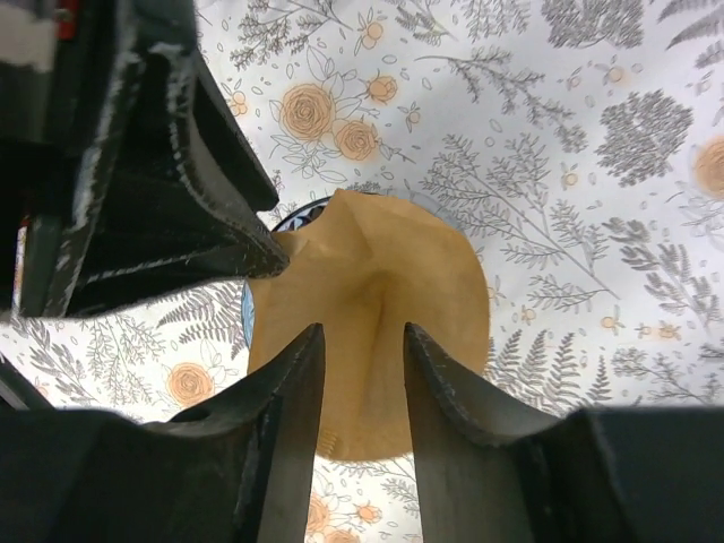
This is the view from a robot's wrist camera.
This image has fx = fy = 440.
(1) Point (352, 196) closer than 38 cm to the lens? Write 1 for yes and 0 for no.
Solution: 1
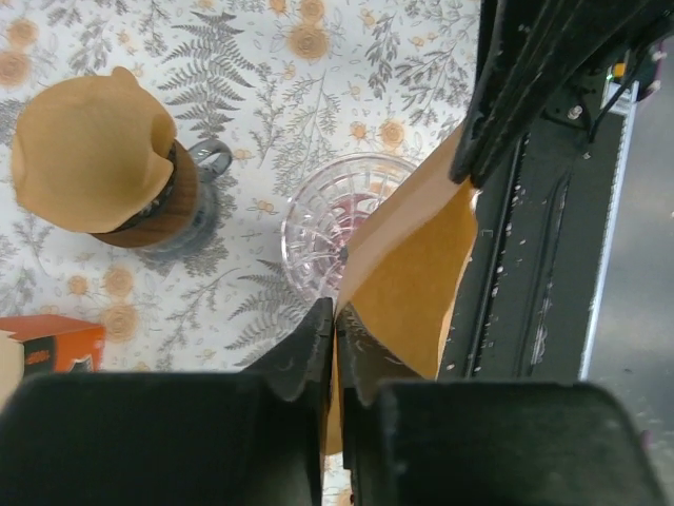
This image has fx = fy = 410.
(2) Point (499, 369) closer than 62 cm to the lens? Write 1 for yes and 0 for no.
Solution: 1
